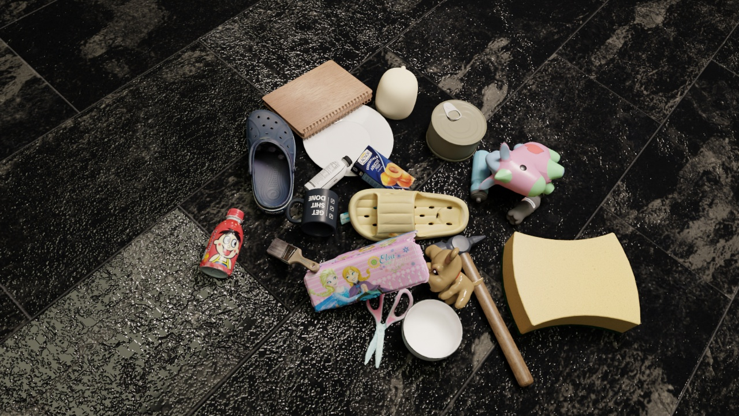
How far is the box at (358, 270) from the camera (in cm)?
102.8
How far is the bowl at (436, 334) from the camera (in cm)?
100.3
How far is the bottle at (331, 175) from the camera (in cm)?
114.1
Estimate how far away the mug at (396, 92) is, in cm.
125.8
